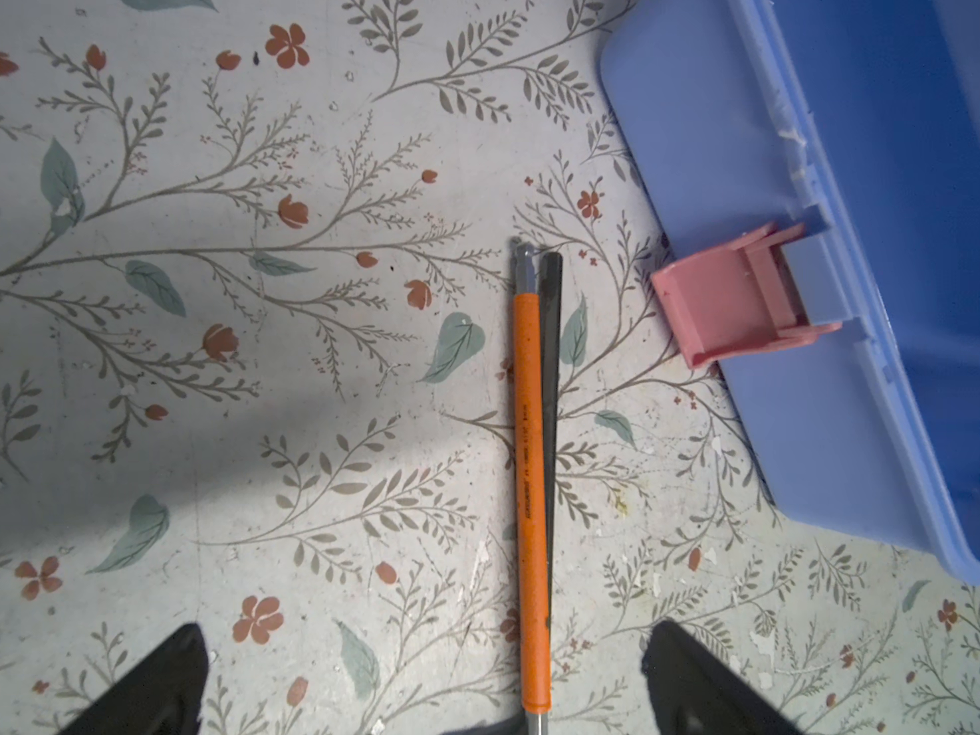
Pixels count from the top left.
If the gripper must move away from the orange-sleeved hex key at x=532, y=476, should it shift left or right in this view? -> Left.
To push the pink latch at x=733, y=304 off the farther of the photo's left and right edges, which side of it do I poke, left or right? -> Right.
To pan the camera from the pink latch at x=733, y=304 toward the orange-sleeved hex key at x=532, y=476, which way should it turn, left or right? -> Left.
